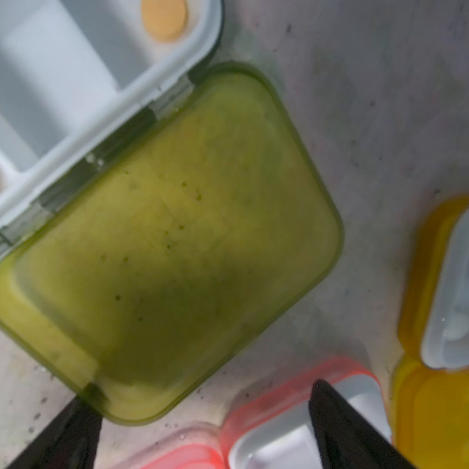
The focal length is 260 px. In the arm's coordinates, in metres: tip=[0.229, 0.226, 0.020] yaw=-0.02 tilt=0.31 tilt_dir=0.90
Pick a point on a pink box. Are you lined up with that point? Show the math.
Pink box: pixel (267, 422)
Where the gripper would land: (195, 375)
Offset right in the picture ≈ 0.027 m
Offset up in the picture ≈ -0.016 m
Picture right, in the arm's axes = (cos(yaw), sin(yaw)) = (cos(-0.02), sin(-0.02)) = (1.000, -0.020)
Picture up, in the arm's axes = (-sin(yaw), cos(yaw)) = (0.020, 1.000)
Move = offset right × picture right + offset up × picture up = 0.027 × (1.000, -0.020) + (-0.016) × (0.020, 1.000) = (0.027, -0.017) m
Goal = tip + move = (0.229, 0.226) + (0.027, -0.017) = (0.256, 0.209) m
Distance to move = √(0.027² + (-0.017)²) = 0.032 m
Lined up (within 0.02 m)? 0.032 ≥ 0.02, so no
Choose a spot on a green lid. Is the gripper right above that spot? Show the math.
Green lid: pixel (166, 251)
Where the gripper would land: (195, 375)
Offset right in the picture ≈ -0.011 m
Offset up in the picture ≈ 0.048 m
Picture right, in the arm's axes = (cos(yaw), sin(yaw)) = (cos(-0.02), sin(-0.02)) = (1.000, -0.020)
Picture up, in the arm's axes = (-sin(yaw), cos(yaw)) = (0.020, 1.000)
Move = offset right × picture right + offset up × picture up = -0.011 × (1.000, -0.020) + 0.048 × (0.020, 1.000) = (-0.010, 0.048) m
Goal = tip + move = (0.229, 0.226) + (-0.010, 0.048) = (0.219, 0.274) m
Distance to move = √((-0.010)² + 0.048²) = 0.049 m
Lined up (within 0.02 m)? 0.049 ≥ 0.02, so no
